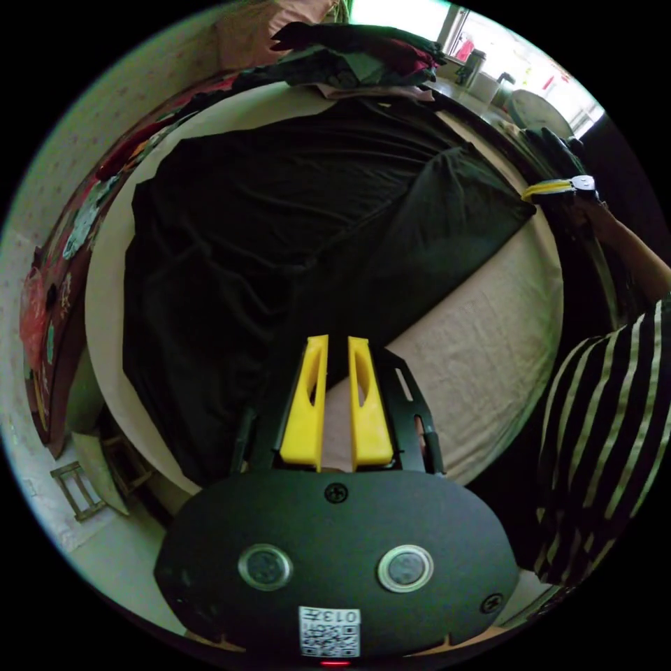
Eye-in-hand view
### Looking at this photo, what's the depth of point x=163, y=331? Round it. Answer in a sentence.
The estimated depth of point x=163, y=331 from the camera is 17 cm.

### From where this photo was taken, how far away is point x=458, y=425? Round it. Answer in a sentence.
Relative to the camera, point x=458, y=425 sits at a depth of 19 cm.

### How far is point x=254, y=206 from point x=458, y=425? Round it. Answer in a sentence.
Point x=458, y=425 lies at a distance from point x=254, y=206 of about 35 cm.

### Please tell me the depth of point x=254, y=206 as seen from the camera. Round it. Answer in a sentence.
In this image, the depth of point x=254, y=206 is roughly 19 cm.

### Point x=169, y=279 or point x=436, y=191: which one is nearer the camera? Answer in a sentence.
In this photo, of point x=169, y=279 and point x=436, y=191, the one closer to the camera is point x=169, y=279.

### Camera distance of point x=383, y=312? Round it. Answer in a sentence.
From the viewpoint of this photo, point x=383, y=312 is 19 cm away.

